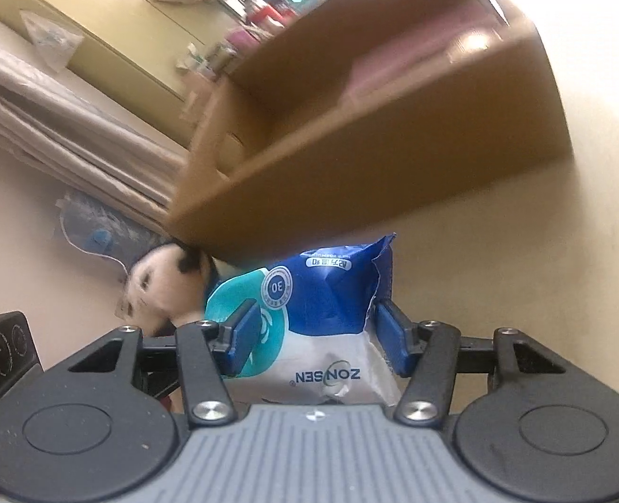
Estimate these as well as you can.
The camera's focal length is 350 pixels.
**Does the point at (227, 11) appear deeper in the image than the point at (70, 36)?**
yes

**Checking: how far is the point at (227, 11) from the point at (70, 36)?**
approx. 97.6 centimeters

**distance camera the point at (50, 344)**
approx. 122.3 centimeters

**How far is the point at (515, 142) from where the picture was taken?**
approx. 23.5 centimeters

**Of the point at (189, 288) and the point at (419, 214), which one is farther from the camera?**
the point at (189, 288)

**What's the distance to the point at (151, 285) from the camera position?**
approx. 38.2 centimeters

